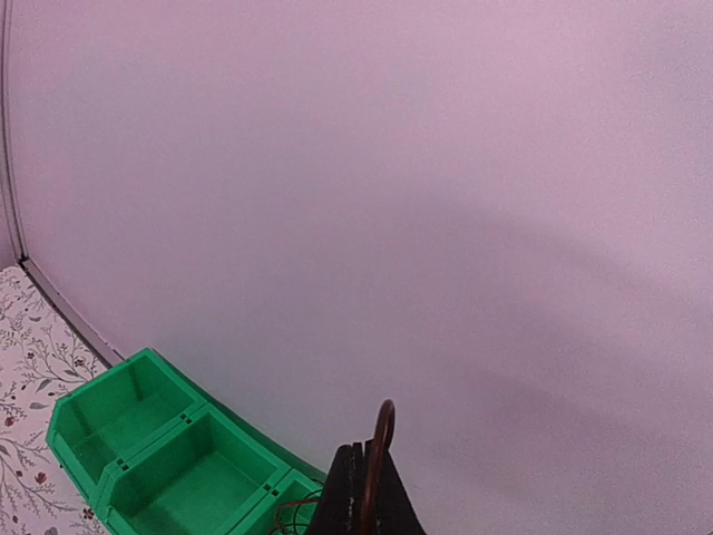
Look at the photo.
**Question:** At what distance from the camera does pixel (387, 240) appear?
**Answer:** 23 cm

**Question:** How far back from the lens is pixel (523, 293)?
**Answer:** 20 cm

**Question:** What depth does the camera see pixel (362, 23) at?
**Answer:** 18 cm

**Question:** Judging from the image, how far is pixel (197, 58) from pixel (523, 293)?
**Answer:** 28 cm

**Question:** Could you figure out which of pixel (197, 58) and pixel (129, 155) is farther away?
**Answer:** pixel (129, 155)

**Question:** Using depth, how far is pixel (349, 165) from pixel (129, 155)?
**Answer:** 25 cm

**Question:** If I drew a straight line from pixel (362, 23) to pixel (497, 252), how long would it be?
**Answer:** 15 cm

